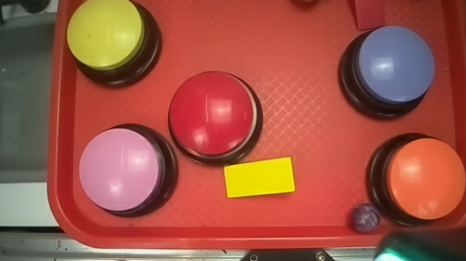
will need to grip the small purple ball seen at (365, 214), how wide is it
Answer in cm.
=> 2.5cm
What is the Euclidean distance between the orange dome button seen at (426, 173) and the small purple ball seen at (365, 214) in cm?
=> 6.2cm
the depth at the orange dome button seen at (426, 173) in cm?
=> 25.3cm
